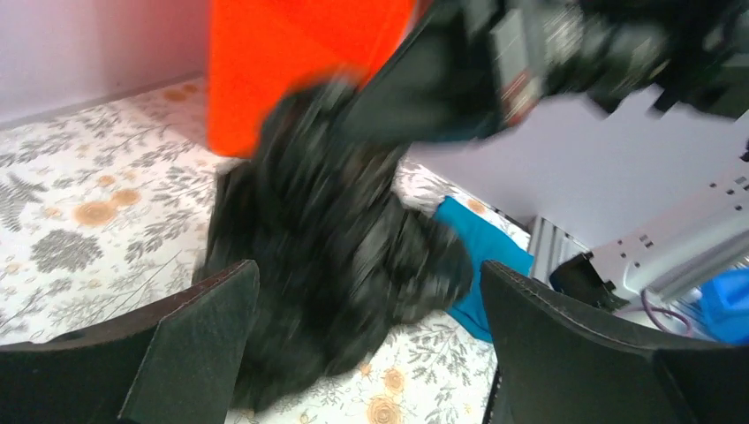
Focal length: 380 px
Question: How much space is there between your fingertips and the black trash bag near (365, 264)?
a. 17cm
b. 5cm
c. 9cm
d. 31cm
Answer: b

